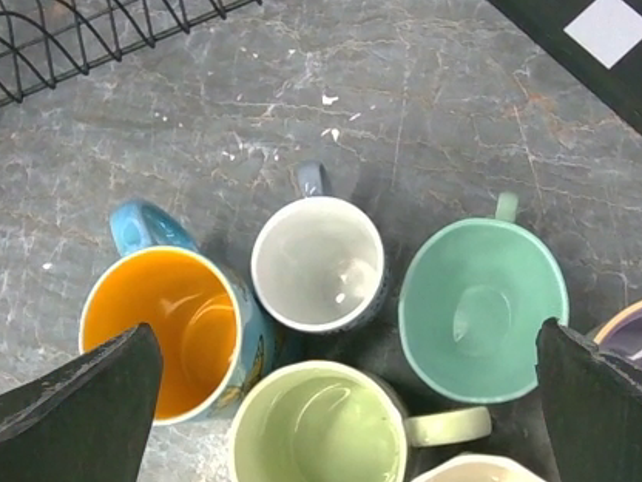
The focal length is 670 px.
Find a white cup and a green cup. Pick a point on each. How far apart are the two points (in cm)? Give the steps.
White cup: at (317, 251), depth ≈ 36.3 cm
Green cup: at (485, 285), depth ≈ 39.6 cm
Gap across the image ≈ 10.0 cm
Depth gap = 39.6 - 36.3 = 3.3 cm
Straight-line distance = √(gap across the image² + depth gap²) = √(10.0² + 3.3²) = 10.5 cm
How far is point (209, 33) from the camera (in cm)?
47.6
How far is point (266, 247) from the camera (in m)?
0.345
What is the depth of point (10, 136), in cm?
49.2
